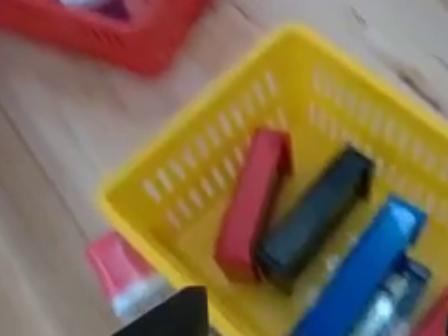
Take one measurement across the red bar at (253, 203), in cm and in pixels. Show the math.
True span ≈ 6.7 cm
Edges: (232, 280), (275, 130)
Apparent span = √((275 - 232)² + (280 - 130)²) = 156 px
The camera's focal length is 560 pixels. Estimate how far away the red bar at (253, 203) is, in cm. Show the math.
Distance = focal length · true span / apparent span = 560 · 6.7 / 156 = 24.1 cm
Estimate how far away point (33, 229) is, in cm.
27.6
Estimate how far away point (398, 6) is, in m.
0.311
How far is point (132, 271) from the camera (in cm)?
23.2
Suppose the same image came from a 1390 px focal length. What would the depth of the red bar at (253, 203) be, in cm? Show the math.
Distance = focal length · true span / apparent span = 1390 · 6.7 / 156 = 59.7 cm
